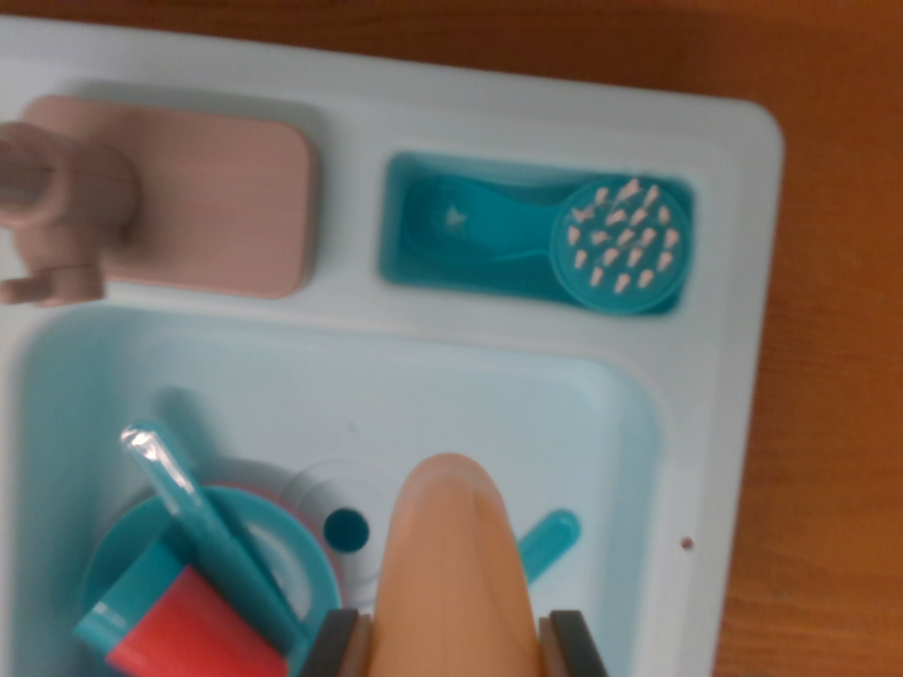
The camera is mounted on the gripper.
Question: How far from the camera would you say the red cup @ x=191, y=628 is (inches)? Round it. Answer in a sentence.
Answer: From where the picture was taken, the red cup @ x=191, y=628 is about 12 in away.

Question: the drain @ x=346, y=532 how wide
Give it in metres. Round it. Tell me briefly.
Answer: The width across the drain @ x=346, y=532 works out to 0.02 m.

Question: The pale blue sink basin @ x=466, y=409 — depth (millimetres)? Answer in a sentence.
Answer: The depth of the pale blue sink basin @ x=466, y=409 is 327 mm.

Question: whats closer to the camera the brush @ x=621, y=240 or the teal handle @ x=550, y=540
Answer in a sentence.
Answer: In this photo, of the brush @ x=621, y=240 and the teal handle @ x=550, y=540, the one closer to the camera is the brush.

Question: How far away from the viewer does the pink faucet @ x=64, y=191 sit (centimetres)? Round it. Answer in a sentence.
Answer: The z-distance from the camera to the pink faucet @ x=64, y=191 is 20 cm.

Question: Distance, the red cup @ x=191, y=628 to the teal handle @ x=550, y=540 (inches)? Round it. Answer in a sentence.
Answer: Taking depth into account, the red cup @ x=191, y=628 and the teal handle @ x=550, y=540 are 5 in apart.

